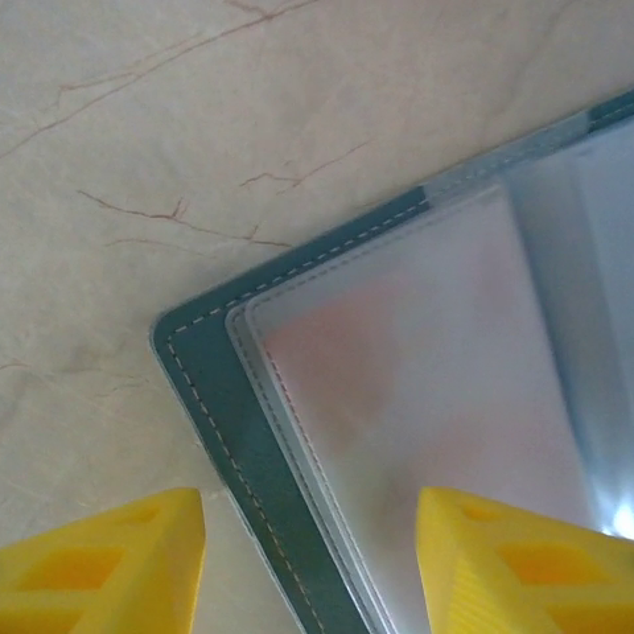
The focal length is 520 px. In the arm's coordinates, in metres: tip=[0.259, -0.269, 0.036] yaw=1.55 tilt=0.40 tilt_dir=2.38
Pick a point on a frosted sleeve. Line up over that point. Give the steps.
Frosted sleeve: at (340, 344)
Spot straight below the gripper: (285, 470)
Gap right in the image ≈ 0.011 m
Gap up in the image ≈ 0.027 m
Image right, in the arm's axes = (cos(yaw), sin(yaw)) = (cos(1.55), sin(1.55)) = (0.021, 1.000)
Image up, in the arm's axes = (-sin(yaw), cos(yaw)) = (-1.000, 0.021)
Move = gap right · image right + gap up · image up = 0.011 · (0.021, 1.000) + 0.027 · (-1.000, 0.021) = (-0.027, 0.012) m
New position = tip + move = (0.259, -0.269) + (-0.027, 0.012) = (0.232, -0.257) m
Distance to move = √((-0.027)² + 0.012²) = 0.030 m
Lined up before moving (within 0.02 m)? 0.030 ≥ 0.02, so no
